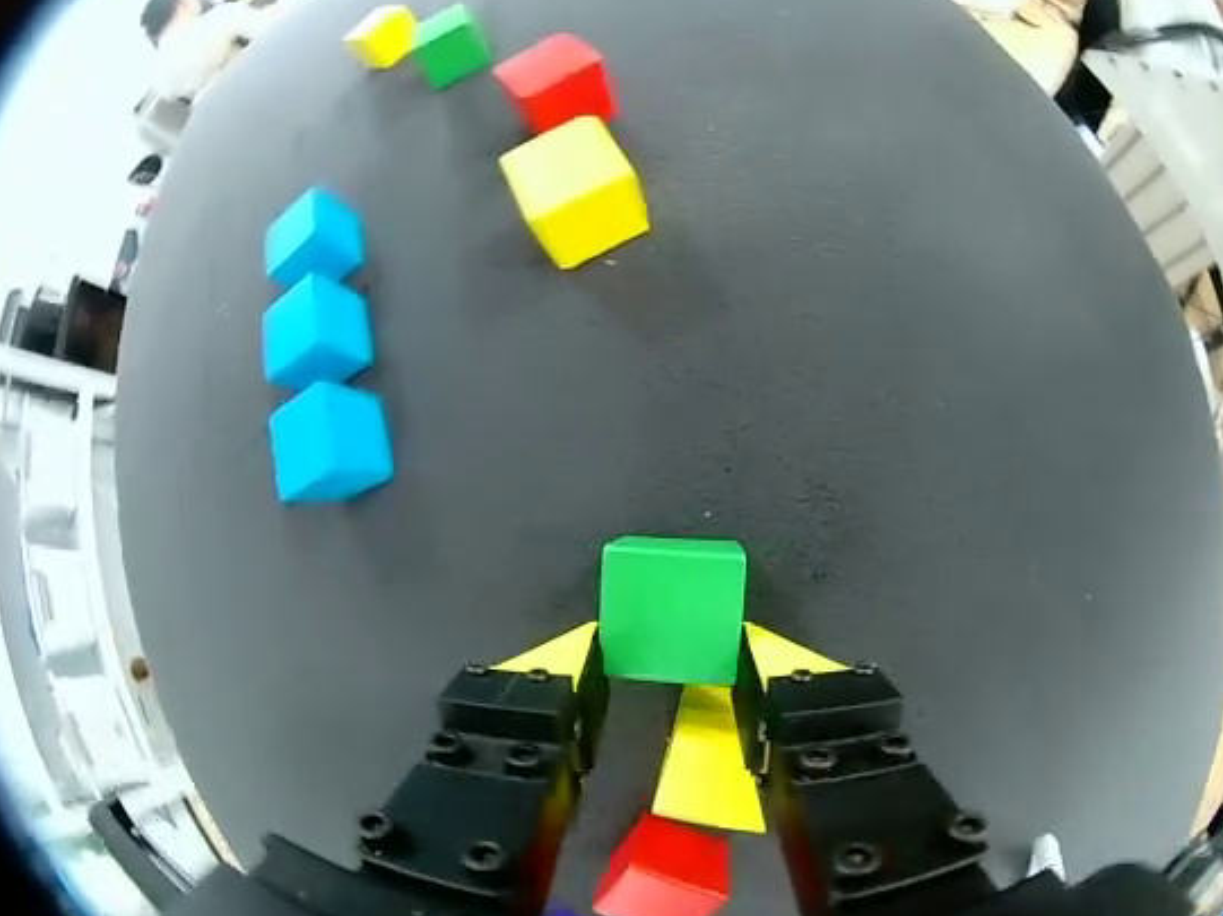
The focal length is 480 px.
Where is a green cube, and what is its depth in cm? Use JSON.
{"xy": [670, 605], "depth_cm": 9.5}
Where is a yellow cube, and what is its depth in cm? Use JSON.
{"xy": [708, 765], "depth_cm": 9.5}
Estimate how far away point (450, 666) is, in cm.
13.4
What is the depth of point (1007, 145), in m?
0.128
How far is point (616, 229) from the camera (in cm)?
13.2
